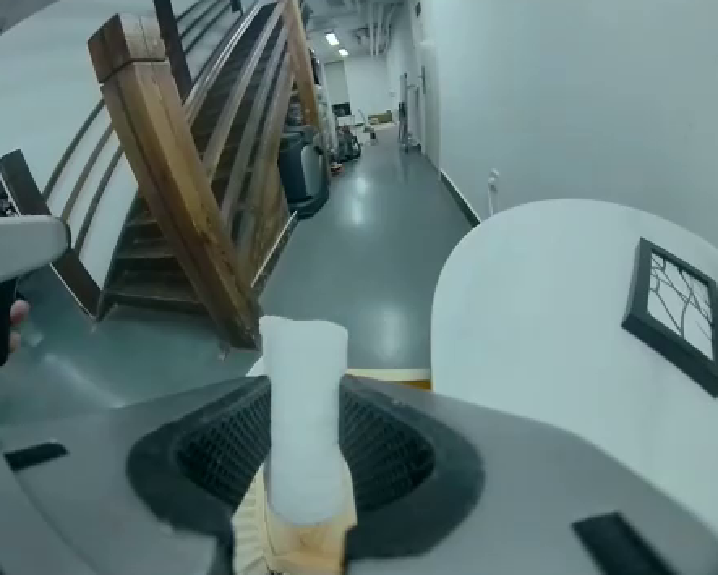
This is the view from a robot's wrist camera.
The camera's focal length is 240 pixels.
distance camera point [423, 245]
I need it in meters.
Looks like 1.56 m.
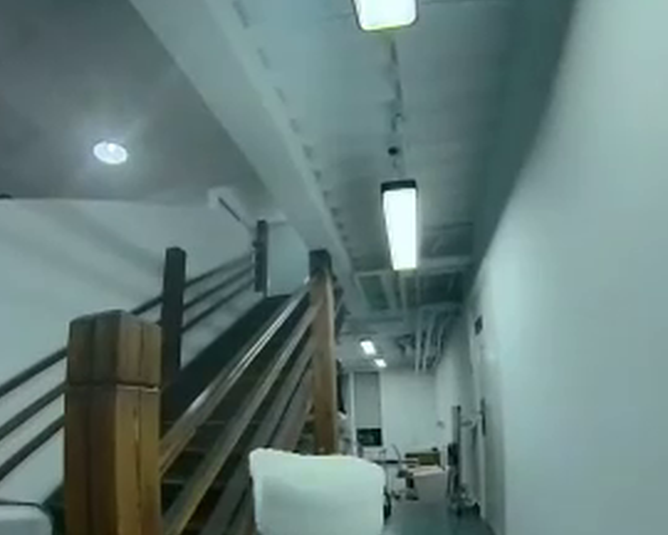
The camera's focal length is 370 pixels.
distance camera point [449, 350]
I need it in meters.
Looks like 4.24 m.
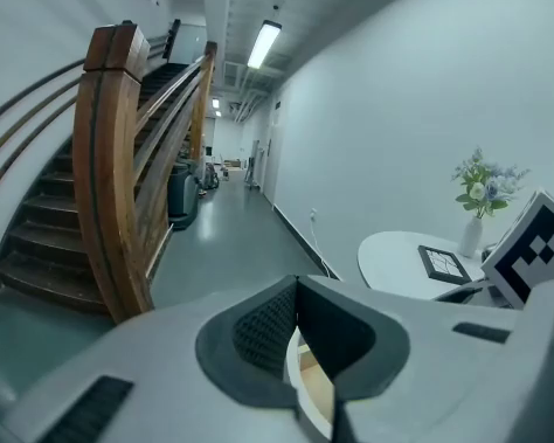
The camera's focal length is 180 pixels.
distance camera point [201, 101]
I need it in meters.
Looks like 1.89 m.
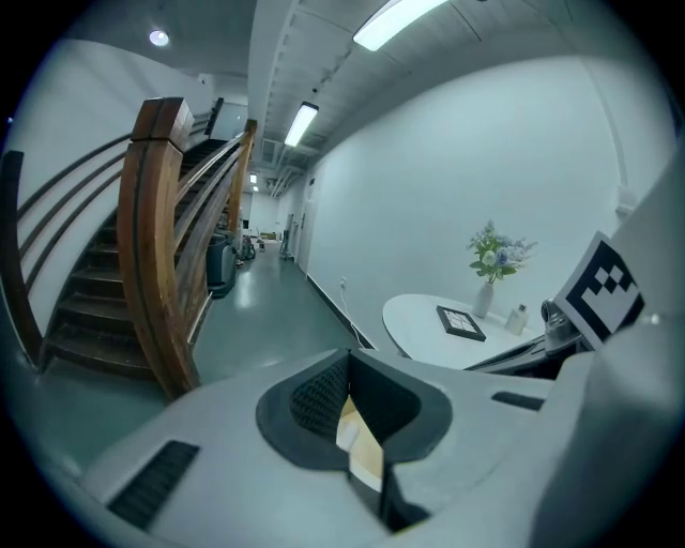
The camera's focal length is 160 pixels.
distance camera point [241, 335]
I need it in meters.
Looks like 1.13 m.
